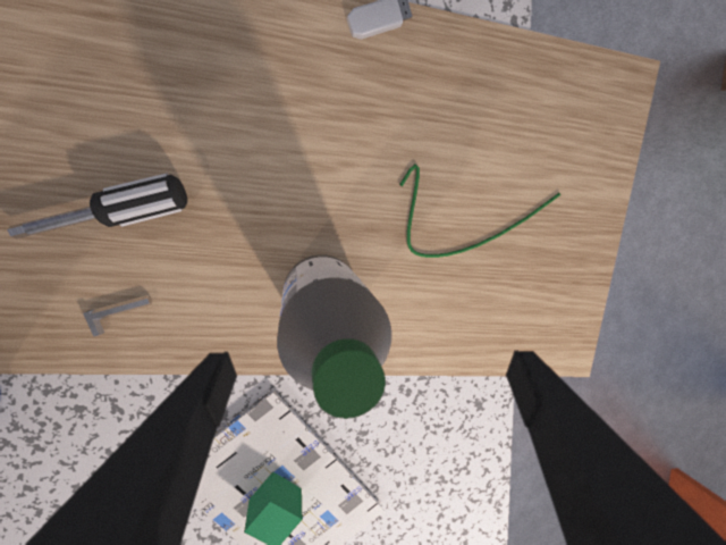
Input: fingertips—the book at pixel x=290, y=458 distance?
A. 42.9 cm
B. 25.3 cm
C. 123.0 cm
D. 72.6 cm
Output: B
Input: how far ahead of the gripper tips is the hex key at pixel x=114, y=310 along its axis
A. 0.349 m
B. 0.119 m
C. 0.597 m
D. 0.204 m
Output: B
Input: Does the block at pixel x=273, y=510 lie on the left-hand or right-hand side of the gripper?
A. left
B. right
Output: A
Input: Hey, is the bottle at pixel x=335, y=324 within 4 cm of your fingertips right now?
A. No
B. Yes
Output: A
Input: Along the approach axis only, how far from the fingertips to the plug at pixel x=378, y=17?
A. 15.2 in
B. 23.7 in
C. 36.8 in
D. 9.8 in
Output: D
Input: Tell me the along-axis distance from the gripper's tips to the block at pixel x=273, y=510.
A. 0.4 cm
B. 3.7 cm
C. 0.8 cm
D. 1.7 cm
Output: B
